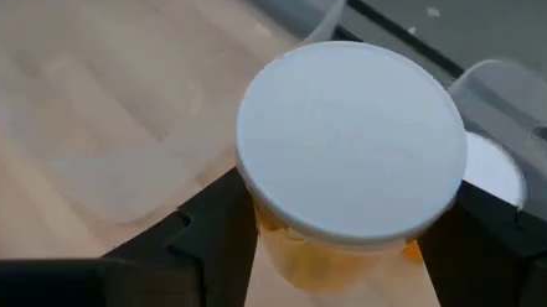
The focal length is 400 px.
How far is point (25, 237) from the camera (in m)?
0.20
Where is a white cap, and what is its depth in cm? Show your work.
Location: (351, 139)
Edges: (237, 144), (465, 144)
Size in pixels = 465 - 237 = 228 px
Actual size ≈ 4.5 cm
Distance = focal length · actual size / size in pixels = 400 · 4.5 / 228 = 7.9 cm
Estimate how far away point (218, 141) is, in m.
0.25
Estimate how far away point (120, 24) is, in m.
0.29
